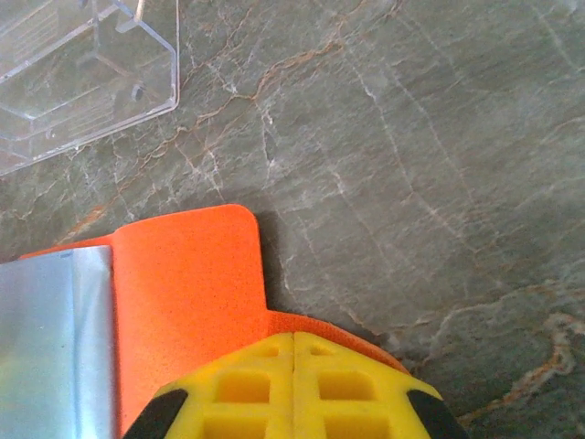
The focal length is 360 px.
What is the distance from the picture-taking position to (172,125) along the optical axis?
0.13 m

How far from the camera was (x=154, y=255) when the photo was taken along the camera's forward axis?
0.384 ft

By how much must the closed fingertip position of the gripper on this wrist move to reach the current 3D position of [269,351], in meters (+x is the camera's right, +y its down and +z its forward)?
(-0.006, -0.005, -0.013)

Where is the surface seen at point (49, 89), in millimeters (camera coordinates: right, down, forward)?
(-121, -62, 173)

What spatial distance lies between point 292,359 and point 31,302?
0.402 feet

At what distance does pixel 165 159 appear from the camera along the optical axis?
13.1 centimetres

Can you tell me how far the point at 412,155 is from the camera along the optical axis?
88 millimetres

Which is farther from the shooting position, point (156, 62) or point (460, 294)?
point (156, 62)

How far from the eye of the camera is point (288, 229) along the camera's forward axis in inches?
4.06

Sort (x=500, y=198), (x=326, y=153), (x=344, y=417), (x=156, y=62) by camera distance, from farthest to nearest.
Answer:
1. (x=156, y=62)
2. (x=326, y=153)
3. (x=500, y=198)
4. (x=344, y=417)

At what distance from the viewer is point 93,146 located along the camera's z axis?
154 mm

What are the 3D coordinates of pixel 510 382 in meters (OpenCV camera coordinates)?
(0.045, 0.035, 0.074)

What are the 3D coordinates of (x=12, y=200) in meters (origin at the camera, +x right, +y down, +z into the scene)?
(-0.147, -0.008, 0.183)

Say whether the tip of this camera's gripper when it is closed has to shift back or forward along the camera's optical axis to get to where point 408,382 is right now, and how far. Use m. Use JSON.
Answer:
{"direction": "back", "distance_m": 0.027}

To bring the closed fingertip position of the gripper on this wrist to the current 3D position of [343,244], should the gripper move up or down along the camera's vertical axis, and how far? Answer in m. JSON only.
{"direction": "up", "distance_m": 0.028}

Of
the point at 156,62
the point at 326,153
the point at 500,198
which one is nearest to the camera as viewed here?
the point at 500,198

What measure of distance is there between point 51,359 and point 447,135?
0.500 ft

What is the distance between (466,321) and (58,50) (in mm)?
207

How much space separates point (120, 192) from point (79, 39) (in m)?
0.08

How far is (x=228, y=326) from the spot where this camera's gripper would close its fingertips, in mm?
22

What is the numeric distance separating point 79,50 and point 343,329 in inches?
6.68

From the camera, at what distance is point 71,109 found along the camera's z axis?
0.16 meters

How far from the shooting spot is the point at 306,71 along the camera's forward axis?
0.10m

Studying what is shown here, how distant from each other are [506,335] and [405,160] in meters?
0.04

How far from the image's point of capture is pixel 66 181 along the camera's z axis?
161 mm

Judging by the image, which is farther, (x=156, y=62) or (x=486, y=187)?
(x=156, y=62)
